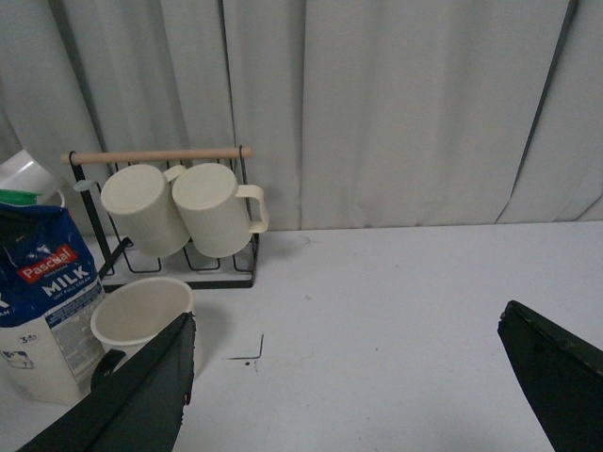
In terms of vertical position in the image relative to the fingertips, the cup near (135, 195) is further up.
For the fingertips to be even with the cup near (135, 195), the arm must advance 301 mm.
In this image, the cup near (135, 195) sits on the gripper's left.
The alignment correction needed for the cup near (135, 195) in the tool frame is 194 mm to the left and 104 mm down.
